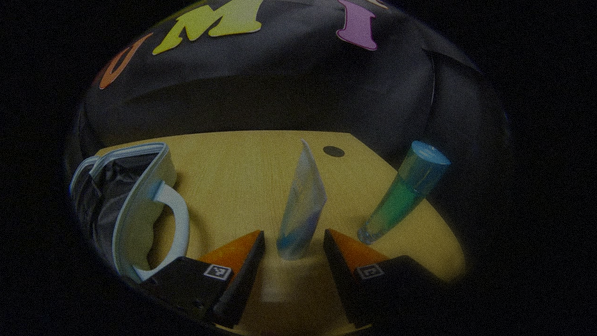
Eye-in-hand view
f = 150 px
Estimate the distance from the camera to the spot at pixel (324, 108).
38.7 cm
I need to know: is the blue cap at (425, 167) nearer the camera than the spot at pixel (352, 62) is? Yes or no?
yes
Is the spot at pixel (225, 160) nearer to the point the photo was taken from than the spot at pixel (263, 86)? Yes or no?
yes
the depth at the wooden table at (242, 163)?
26.0 cm
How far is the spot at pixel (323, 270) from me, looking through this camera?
12.0 cm
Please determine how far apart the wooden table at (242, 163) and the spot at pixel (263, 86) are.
22.5 cm
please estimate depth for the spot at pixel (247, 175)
23.5 cm
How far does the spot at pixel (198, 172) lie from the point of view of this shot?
22.1 cm
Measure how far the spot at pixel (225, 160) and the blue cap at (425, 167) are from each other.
29.6 cm
